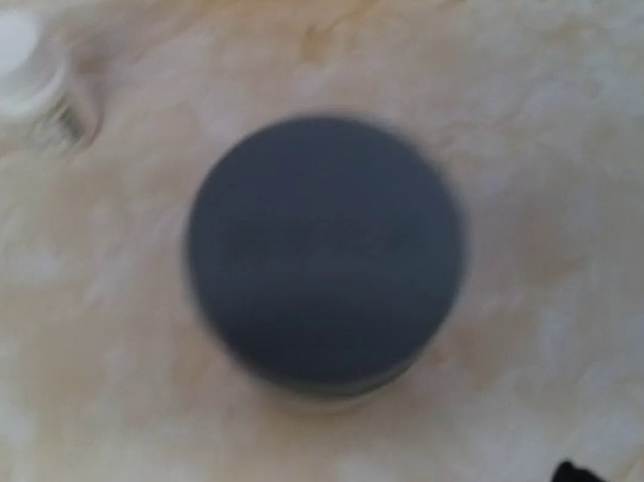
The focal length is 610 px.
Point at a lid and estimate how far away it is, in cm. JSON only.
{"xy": [325, 243], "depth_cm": 10.6}
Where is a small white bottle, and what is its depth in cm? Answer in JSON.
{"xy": [19, 69], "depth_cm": 19.2}
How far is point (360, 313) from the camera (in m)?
0.102
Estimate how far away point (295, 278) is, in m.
0.106
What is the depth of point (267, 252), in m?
0.108
